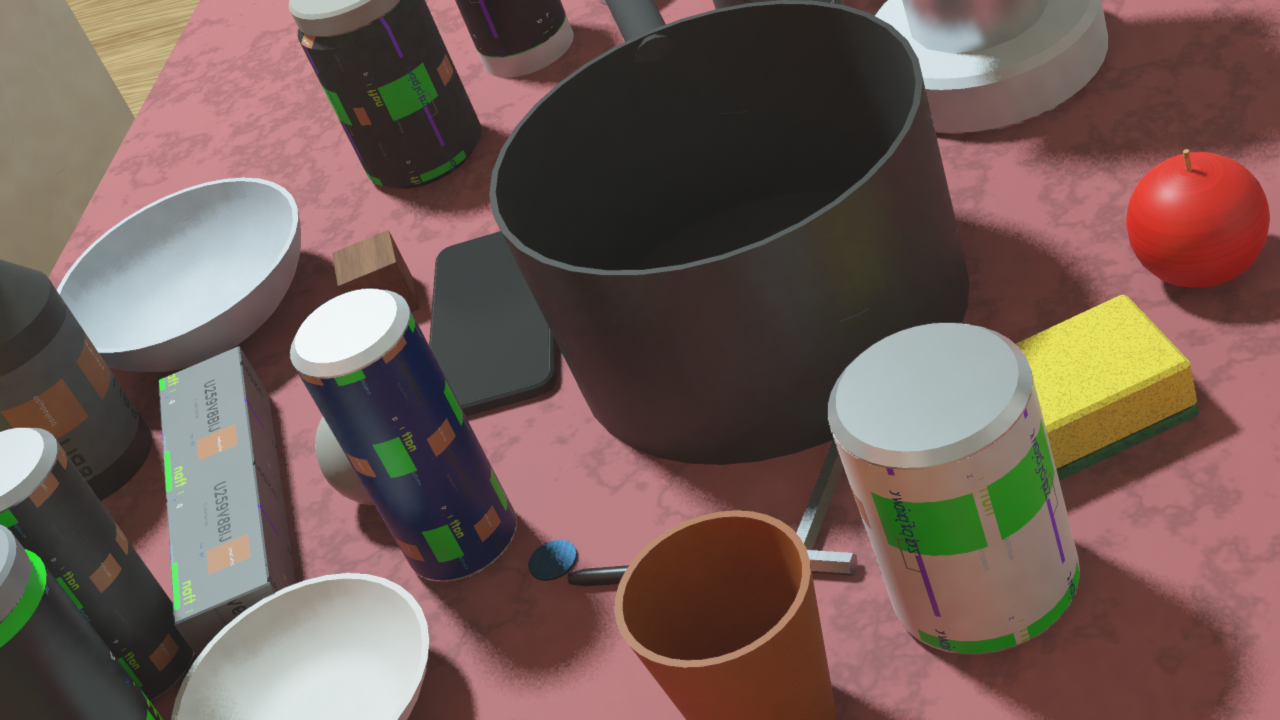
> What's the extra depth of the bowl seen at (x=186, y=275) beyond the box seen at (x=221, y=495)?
21.3cm.
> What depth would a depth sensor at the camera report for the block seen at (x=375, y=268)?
97.9cm.
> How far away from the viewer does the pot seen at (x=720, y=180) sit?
95.7cm.
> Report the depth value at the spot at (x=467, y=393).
91.5cm.
